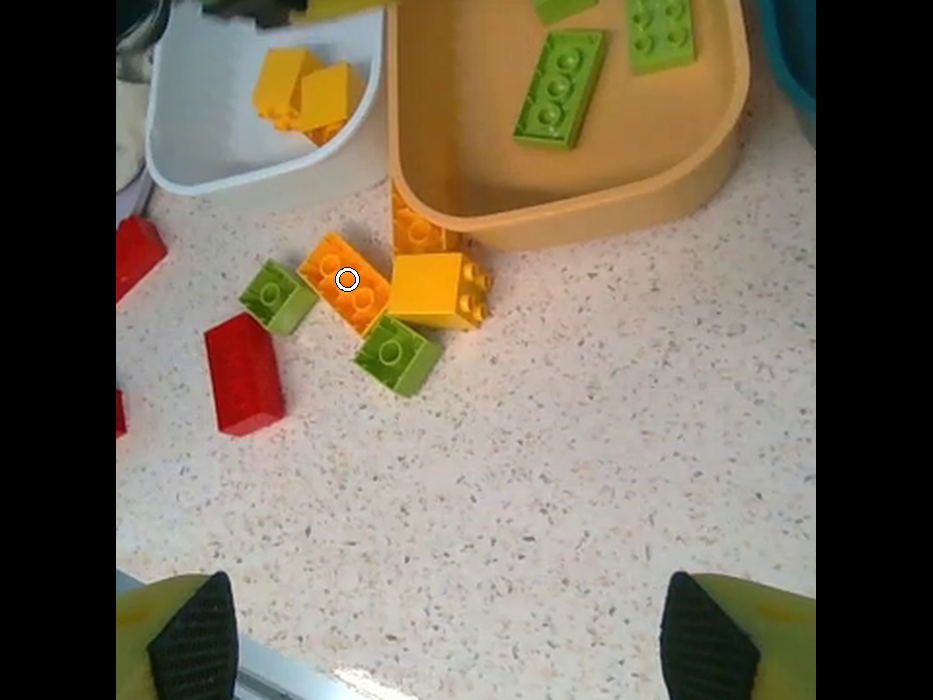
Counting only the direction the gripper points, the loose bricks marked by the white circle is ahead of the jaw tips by 0.320 meters.
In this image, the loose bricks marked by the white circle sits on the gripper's left.
